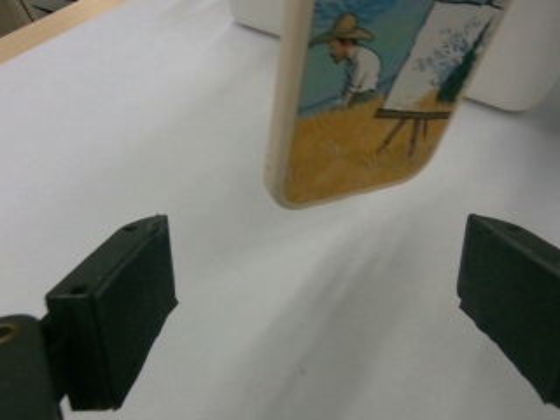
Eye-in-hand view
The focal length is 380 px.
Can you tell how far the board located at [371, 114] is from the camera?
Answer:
~0.135m.
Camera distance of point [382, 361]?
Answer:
~0.167m.
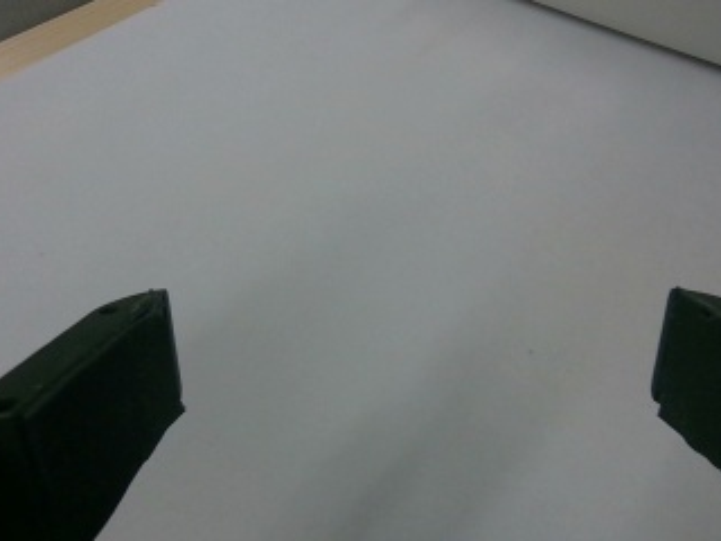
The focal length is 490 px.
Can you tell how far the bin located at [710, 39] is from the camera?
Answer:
~0.258m.
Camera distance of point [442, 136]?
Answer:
~0.259m.
